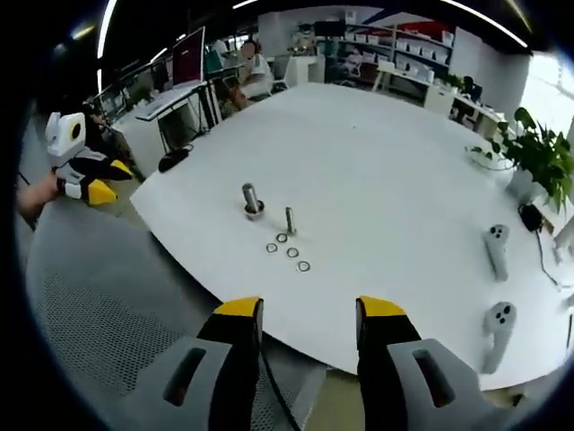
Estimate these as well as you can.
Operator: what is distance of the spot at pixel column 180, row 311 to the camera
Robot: 9.1 in.
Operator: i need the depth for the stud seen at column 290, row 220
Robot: 11.3 in.
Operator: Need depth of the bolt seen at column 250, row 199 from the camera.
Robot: 12.0 in.
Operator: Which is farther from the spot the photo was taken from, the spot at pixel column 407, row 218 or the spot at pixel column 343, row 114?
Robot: The spot at pixel column 343, row 114.
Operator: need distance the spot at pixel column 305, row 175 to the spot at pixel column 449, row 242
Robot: 13.2 in.
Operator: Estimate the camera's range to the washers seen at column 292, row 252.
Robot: 11.5 in.
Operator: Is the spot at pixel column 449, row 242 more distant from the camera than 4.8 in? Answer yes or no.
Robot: Yes.
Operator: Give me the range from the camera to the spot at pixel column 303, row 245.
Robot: 11.8 in.
